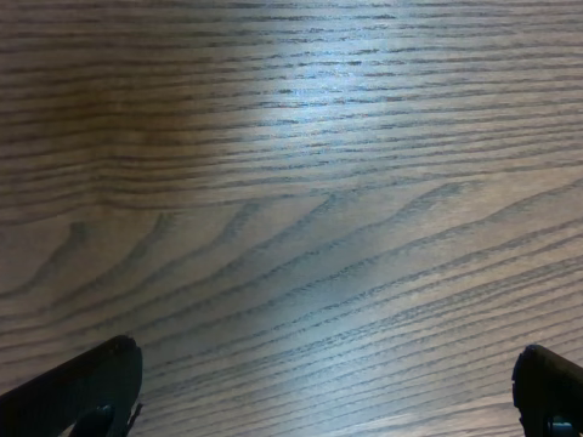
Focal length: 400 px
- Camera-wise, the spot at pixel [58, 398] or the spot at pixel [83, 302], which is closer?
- Going with the spot at pixel [58, 398].
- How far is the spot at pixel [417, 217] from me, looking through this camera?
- Close to 16.3 cm.
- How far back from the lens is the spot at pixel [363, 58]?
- That's 14.2 cm.
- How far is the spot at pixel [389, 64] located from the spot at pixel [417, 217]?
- They're about 6.2 cm apart.
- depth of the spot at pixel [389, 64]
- It's about 14.4 cm away.
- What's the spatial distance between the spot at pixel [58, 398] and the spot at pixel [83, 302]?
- Roughly 9.7 cm in a straight line.
